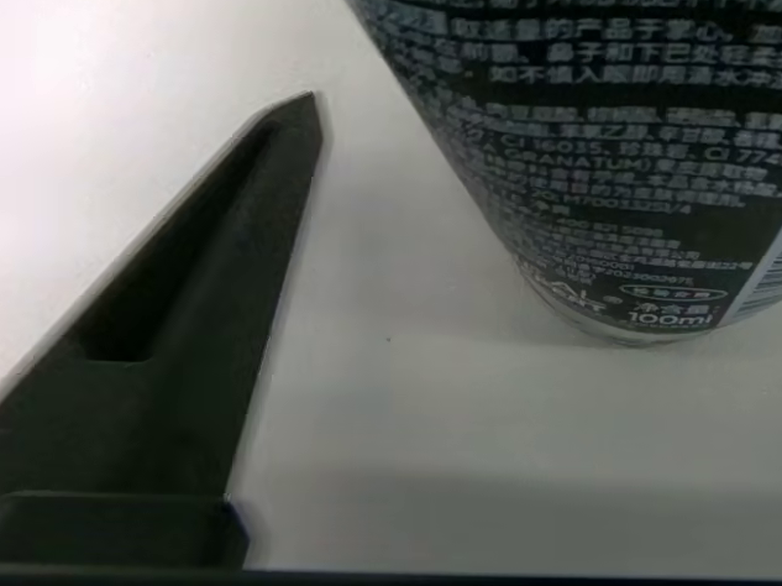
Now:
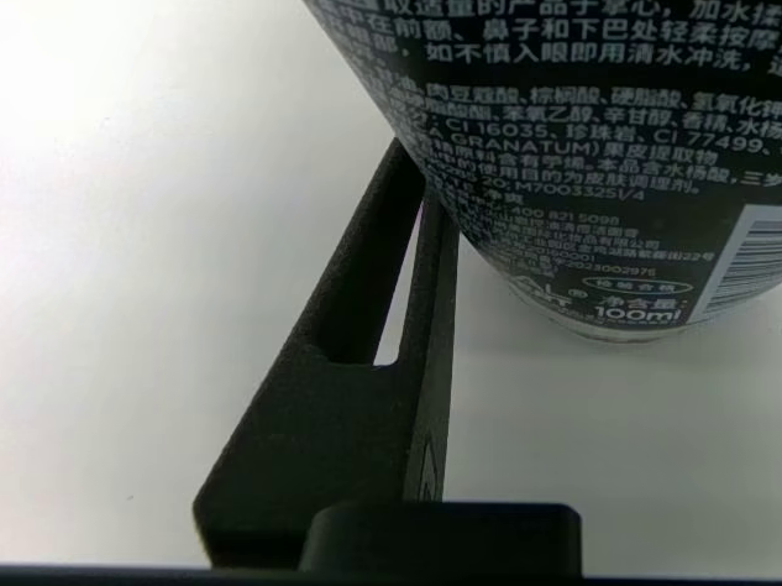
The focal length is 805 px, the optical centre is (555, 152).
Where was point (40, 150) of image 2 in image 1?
[4, 124]
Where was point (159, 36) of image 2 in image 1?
[131, 4]
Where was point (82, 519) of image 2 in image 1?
hidden
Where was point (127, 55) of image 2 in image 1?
[97, 23]
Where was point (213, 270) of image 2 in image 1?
hidden
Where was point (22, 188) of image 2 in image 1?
out of view
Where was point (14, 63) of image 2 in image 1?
out of view
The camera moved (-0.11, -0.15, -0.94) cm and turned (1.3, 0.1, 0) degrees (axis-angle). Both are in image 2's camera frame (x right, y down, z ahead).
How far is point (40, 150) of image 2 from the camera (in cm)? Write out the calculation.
In image 1: (4, 124)
Lens distortion: small
Without the rotation = (4, 124) rotated by (-1.3, -0.1, 0) degrees = (2, 142)
Parallax in x = 2 − 40 = -38 px
Pixels from centre = 2 − 555 = -553 px
Depth = (focal length × move right − pixels from centre × move ahead) ÷ parallax = (805 × (-0.11) − (-553) × (-0.94)) ÷ (-38) = (-88.55 − 519.82) ÷ (-38) = -608.37 ÷ (-38) = 16.0 cm
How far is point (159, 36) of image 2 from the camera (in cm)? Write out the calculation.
In image 1: (131, 4)
Lens distortion: small
Without the rotation = (131, 4) rotated by (-1.3, -0.1, 0) degrees = (131, 23)
Parallax in x = 131 − 159 = -28 px
Pixels from centre = 131 − 555 = -424 px
Depth = (focal length × move right − pixels from centre × move ahead) ÷ parallax = (805 × (-0.11) − (-424) × (-0.94)) ÷ (-28) = (-88.55 − 398.56) ÷ (-28) = -487.11 ÷ (-28) = 17.4 cm
